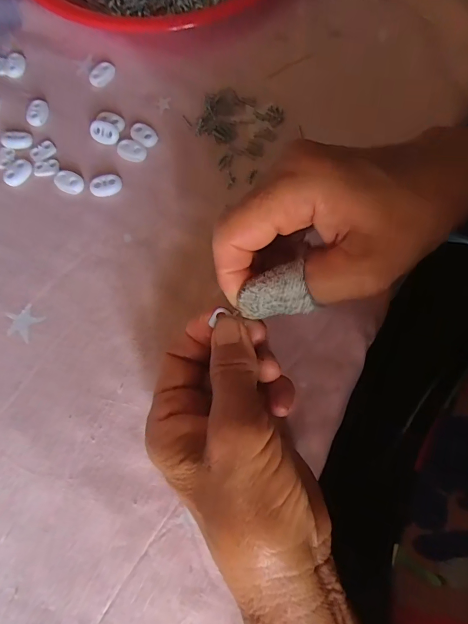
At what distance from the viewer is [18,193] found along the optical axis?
0.29 metres

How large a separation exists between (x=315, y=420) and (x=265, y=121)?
8.68 inches

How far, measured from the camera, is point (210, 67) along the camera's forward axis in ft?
1.04

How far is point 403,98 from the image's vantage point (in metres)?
0.32

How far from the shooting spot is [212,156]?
295 mm

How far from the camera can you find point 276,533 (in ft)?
0.49

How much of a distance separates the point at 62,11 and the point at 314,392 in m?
0.35

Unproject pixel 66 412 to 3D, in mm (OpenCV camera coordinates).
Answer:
(-100, 60, 237)

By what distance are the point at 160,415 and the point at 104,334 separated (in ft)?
0.28

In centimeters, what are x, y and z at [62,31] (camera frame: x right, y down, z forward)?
(-14.4, -23.6, 33.5)

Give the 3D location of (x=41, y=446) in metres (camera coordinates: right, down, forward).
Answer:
(-0.112, 0.078, 0.232)

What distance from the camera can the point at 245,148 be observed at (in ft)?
0.97

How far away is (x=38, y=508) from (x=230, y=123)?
28.5 cm

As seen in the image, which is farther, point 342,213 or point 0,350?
point 0,350

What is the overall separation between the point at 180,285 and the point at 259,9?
23.9 cm

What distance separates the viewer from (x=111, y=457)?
0.751 ft

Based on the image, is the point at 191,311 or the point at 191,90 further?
the point at 191,90

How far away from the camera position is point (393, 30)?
0.33 metres

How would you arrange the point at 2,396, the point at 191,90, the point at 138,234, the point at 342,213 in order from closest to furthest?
1. the point at 342,213
2. the point at 2,396
3. the point at 138,234
4. the point at 191,90

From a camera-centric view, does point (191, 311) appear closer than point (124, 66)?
Yes

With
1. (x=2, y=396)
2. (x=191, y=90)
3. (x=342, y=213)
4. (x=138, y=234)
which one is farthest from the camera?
(x=191, y=90)

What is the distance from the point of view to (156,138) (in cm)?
29.7

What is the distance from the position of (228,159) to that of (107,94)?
116 millimetres
